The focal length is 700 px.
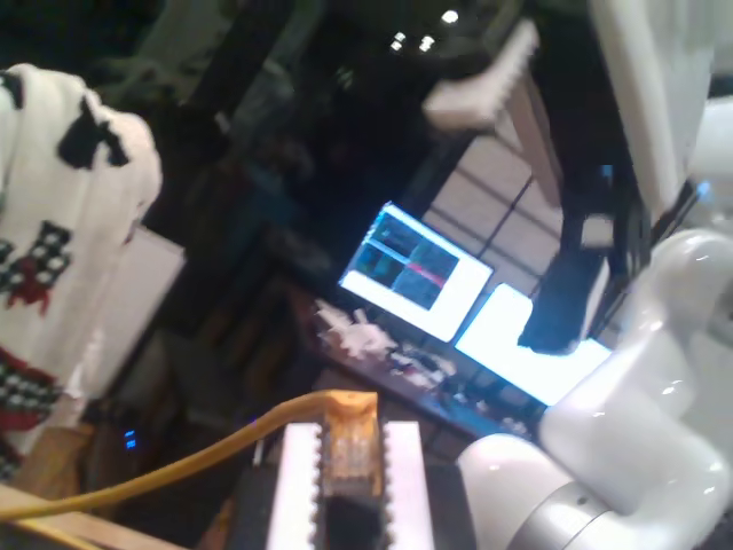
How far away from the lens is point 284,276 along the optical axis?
2.50m

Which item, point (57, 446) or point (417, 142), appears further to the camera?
point (417, 142)

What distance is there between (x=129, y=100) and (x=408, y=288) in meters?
1.10

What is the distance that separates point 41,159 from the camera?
2.973 ft

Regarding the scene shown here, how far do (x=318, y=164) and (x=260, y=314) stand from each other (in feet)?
2.64

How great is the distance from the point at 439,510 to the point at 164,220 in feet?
7.99

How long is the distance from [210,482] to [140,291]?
0.63 m

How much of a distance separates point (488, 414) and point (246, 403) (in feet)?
2.69

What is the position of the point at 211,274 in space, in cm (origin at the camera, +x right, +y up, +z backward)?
(-56.2, 2.1, -251.1)

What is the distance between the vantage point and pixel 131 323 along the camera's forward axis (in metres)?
2.06

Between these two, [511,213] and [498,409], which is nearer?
[498,409]

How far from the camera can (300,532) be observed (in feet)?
0.34

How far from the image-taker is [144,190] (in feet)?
3.42

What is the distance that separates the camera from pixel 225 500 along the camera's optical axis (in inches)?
67.14

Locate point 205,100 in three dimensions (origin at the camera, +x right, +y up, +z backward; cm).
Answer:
(-52.0, 57.6, -224.8)

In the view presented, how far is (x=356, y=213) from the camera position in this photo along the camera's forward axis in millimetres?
2901

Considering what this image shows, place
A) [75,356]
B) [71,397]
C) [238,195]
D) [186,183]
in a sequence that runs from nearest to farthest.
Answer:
[75,356] < [71,397] < [186,183] < [238,195]

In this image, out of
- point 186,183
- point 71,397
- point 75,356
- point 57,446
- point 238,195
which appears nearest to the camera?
point 75,356

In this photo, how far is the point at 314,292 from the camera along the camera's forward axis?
2.38 meters

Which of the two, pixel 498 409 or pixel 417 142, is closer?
pixel 498 409

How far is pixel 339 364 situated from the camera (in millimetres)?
1889

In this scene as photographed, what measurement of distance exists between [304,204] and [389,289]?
0.61 metres

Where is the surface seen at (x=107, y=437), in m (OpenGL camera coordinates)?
(-0.755, -0.454, -2.038)
